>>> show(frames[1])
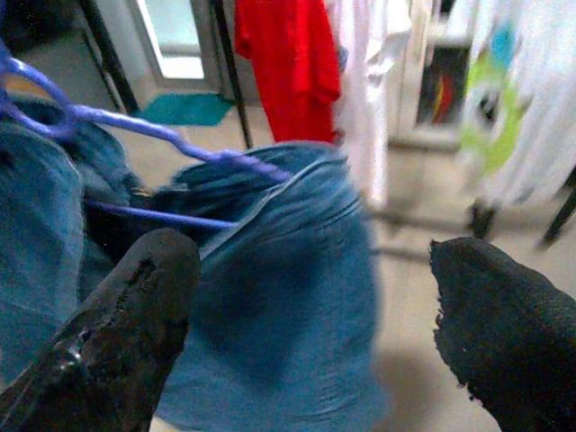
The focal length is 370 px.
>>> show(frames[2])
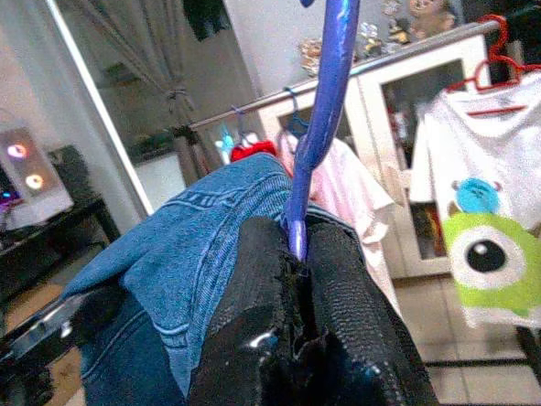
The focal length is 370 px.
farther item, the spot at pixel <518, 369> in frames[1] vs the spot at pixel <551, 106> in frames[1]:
the spot at pixel <551, 106> in frames[1]
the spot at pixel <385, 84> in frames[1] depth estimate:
66.5 cm
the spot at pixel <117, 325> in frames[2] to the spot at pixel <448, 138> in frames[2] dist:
78.3 cm
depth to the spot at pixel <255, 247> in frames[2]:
7.7 cm
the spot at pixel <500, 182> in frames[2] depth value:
75.8 cm
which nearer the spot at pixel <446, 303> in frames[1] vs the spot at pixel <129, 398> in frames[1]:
the spot at pixel <129, 398> in frames[1]
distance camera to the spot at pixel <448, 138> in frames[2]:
81.3 cm
